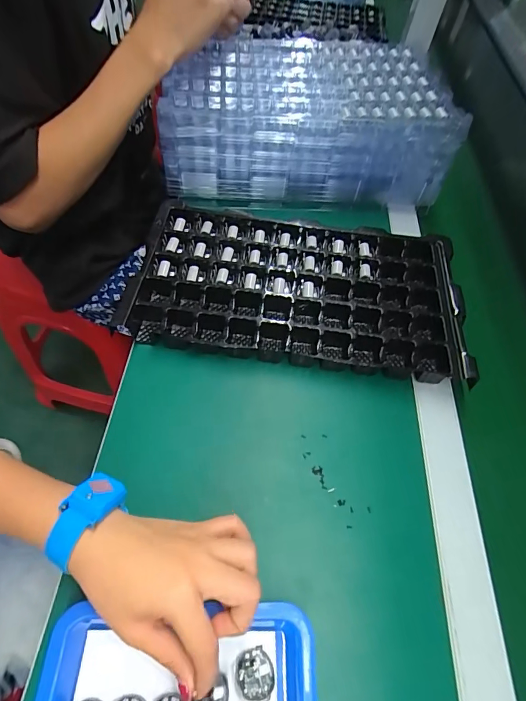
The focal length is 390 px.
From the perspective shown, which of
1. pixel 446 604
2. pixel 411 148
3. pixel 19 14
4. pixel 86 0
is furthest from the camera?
pixel 411 148

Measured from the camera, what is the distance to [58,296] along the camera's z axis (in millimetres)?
608

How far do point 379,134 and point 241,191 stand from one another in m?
0.184

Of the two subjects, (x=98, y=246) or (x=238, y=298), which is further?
(x=98, y=246)

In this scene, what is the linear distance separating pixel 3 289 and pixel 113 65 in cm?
53.0

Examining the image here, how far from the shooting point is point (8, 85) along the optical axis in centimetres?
35.6

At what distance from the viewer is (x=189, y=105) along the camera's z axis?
46.2 cm

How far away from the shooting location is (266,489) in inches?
13.62

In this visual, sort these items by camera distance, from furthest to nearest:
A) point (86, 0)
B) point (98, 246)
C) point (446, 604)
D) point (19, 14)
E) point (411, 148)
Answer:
point (98, 246), point (411, 148), point (86, 0), point (19, 14), point (446, 604)

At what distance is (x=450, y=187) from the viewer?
0.704 metres

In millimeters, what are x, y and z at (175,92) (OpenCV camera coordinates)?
(-103, -304, 461)

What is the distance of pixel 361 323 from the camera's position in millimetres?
441

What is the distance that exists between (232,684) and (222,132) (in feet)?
1.725

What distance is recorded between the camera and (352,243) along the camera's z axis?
484 millimetres

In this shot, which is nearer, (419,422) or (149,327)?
(419,422)

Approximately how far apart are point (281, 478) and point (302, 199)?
0.369m

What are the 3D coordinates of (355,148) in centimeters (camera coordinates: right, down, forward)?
(11.6, -25.3, 49.2)

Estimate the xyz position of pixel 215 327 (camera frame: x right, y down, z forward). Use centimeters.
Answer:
(-5.1, -2.5, 42.5)

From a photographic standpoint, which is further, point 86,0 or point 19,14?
point 86,0

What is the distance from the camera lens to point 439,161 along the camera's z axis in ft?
1.644

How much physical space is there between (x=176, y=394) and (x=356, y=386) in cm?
18.6

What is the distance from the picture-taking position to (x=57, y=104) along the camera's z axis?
0.400m

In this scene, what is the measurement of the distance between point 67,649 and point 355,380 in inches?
12.48
